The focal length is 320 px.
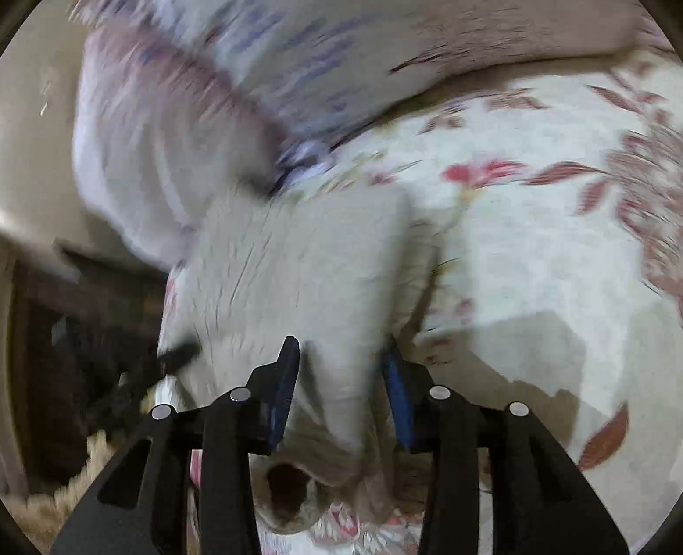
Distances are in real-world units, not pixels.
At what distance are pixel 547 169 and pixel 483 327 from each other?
0.095 metres

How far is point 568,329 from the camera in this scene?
0.312ft

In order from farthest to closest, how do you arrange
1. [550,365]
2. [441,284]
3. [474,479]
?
[441,284] > [550,365] > [474,479]

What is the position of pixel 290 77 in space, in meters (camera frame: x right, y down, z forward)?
(-0.044, -0.174, 0.200)

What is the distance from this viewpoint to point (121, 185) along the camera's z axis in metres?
0.300

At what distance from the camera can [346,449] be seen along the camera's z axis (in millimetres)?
91

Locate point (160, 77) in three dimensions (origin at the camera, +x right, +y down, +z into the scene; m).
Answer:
(-0.186, -0.207, 0.193)

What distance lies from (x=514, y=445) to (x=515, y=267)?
99 millimetres

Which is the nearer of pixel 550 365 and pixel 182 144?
pixel 550 365

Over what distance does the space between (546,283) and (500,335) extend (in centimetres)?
3.4

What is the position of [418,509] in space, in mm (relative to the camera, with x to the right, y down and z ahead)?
(42, 125, 110)

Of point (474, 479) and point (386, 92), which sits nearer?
point (474, 479)

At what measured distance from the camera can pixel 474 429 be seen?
5.2 centimetres

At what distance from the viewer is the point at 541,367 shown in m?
0.099

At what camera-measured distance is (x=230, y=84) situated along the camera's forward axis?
0.218 m

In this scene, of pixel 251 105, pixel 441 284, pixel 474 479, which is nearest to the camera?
pixel 474 479

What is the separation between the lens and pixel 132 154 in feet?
0.873

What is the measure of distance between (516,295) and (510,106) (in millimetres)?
129

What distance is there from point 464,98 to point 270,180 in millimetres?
226

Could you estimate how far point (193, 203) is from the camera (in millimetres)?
345

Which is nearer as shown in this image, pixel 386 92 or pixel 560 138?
pixel 560 138

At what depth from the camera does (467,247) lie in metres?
0.144

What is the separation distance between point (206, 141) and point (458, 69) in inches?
10.36
